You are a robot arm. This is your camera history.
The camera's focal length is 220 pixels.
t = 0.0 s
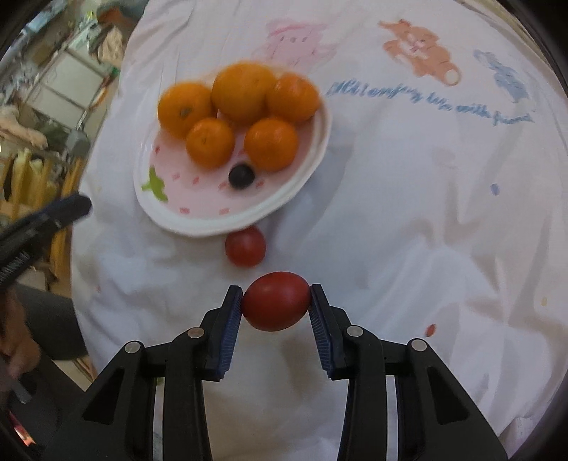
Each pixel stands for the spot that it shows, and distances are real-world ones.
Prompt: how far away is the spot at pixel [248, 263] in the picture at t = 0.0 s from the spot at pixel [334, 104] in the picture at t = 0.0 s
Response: Approx. 6.2 inches

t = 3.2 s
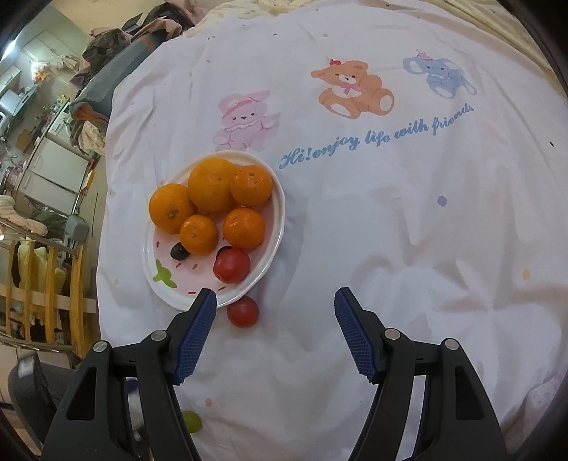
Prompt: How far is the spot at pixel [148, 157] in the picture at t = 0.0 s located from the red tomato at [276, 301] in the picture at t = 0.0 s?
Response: Approx. 7.9 inches

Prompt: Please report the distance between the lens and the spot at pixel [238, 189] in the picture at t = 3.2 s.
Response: Approx. 8.2 inches

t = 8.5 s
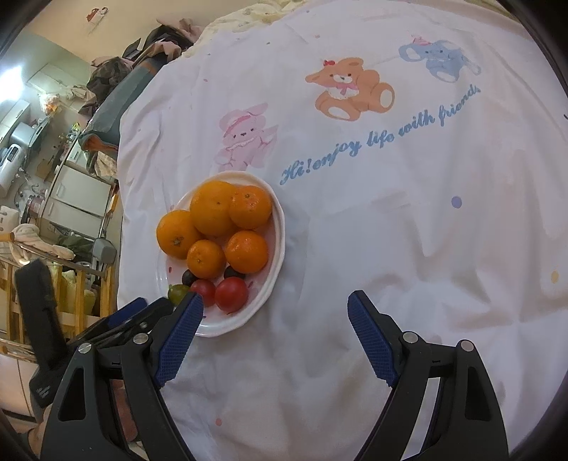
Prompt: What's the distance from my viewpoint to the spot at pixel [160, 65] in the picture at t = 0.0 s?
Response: Approx. 9.2 inches

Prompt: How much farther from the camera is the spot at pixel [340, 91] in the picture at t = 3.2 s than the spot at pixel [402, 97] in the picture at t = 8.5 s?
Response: 2.4 inches

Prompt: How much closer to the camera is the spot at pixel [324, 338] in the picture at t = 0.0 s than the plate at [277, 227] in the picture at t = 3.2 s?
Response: 5.1 inches

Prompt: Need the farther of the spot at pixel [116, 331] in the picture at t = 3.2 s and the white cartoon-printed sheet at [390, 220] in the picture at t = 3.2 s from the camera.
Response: The spot at pixel [116, 331] in the picture at t = 3.2 s

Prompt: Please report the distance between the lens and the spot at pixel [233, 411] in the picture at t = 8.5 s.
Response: Approx. 6.7 inches

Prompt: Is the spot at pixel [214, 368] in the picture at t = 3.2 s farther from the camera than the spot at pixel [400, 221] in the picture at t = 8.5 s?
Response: Yes

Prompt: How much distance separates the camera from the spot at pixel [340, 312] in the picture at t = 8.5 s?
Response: Approx. 6.3 inches

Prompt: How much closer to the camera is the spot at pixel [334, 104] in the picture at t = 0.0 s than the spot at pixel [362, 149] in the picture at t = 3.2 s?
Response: 1.7 inches

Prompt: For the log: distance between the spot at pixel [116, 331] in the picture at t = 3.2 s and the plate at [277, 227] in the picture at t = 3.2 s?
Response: Approx. 11.1 inches

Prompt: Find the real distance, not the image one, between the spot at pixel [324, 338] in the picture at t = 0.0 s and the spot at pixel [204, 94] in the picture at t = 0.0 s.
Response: Approx. 8.4 inches

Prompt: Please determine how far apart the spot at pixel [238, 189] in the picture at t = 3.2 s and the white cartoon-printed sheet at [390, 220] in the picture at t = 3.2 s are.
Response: Approx. 5.8 inches

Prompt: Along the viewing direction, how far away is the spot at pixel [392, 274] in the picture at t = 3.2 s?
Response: Approx. 6.6 inches

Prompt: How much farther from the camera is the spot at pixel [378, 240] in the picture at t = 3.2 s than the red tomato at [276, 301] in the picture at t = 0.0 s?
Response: 2.9 inches

